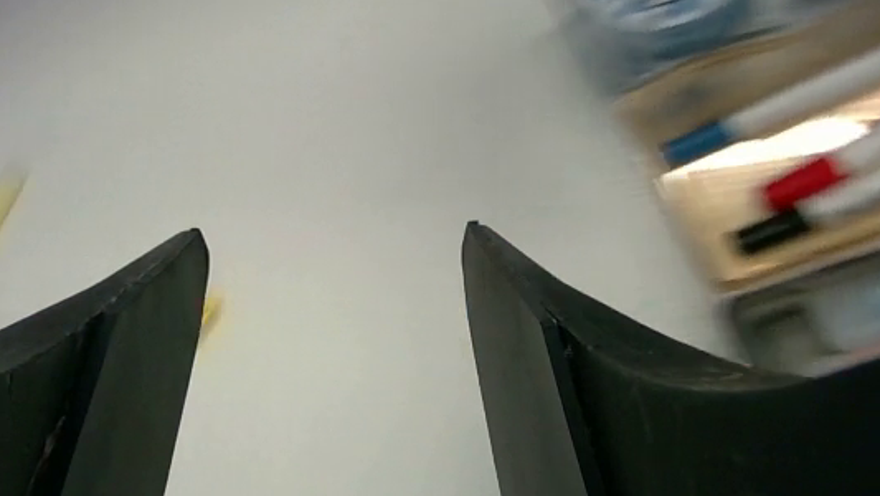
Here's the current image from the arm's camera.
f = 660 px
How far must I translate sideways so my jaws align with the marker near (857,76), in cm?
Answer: 20.5 centimetres right.
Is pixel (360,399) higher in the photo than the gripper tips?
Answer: No.
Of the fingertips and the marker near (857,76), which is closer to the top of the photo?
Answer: The marker near (857,76).
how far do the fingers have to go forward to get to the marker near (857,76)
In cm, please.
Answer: 10.7 centimetres.
